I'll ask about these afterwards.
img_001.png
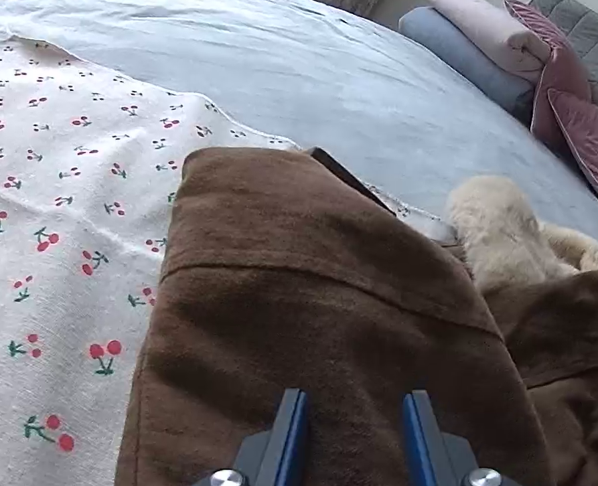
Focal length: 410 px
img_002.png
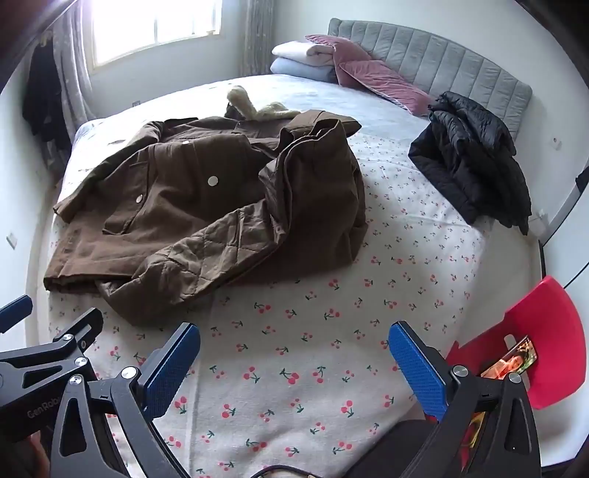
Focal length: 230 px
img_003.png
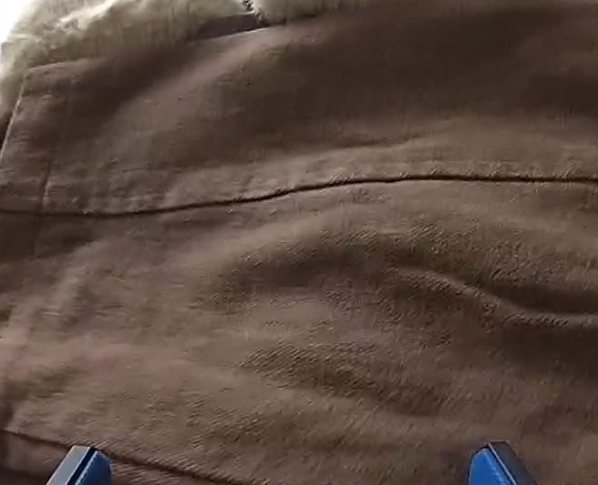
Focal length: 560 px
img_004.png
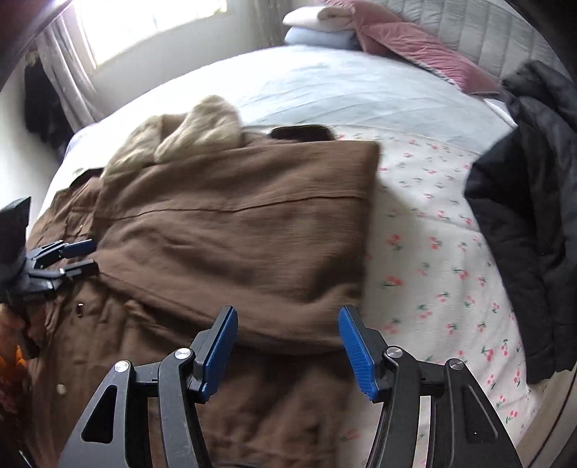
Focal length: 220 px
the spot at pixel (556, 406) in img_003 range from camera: 116 mm
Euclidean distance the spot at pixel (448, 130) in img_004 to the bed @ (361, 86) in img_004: 255 mm
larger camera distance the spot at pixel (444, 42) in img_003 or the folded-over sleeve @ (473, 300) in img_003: the spot at pixel (444, 42) in img_003
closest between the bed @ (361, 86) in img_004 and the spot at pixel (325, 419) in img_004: the spot at pixel (325, 419) in img_004
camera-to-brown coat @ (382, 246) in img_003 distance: 145 mm
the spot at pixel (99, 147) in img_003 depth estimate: 194 mm
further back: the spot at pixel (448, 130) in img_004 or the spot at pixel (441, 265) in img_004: the spot at pixel (448, 130) in img_004
